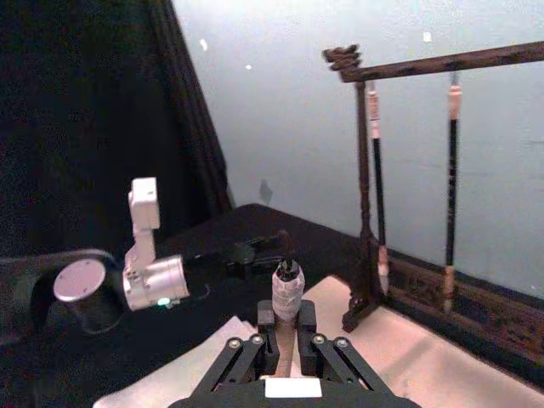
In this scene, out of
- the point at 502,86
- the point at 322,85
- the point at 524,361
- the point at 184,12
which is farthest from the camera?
the point at 184,12

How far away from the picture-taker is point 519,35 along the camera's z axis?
0.37 meters

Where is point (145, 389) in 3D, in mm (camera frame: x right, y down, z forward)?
(-163, 244, 436)

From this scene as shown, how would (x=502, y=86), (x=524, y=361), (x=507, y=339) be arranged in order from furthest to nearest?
(x=502, y=86)
(x=524, y=361)
(x=507, y=339)

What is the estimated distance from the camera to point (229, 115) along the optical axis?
91.0 cm

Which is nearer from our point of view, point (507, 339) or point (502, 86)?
point (507, 339)

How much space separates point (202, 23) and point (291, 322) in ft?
2.86

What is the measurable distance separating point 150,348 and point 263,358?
0.45 m

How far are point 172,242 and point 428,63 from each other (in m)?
0.73

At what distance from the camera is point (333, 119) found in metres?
0.63

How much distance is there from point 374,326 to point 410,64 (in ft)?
1.13

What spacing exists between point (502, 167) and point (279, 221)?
0.50 meters

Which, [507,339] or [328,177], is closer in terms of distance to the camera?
[507,339]

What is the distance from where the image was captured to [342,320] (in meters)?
0.47

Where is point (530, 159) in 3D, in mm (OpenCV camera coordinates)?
(319, -55, 406)

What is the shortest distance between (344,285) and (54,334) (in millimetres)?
522

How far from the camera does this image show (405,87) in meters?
0.50

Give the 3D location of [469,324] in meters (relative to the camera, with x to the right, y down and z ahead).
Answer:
(0.222, 0.133, 0.368)

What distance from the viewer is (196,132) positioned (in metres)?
0.99

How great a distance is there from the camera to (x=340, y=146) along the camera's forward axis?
0.65m

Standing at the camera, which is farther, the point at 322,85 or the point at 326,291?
the point at 322,85

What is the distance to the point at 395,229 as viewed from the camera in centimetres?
61.5

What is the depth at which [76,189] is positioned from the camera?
0.86m
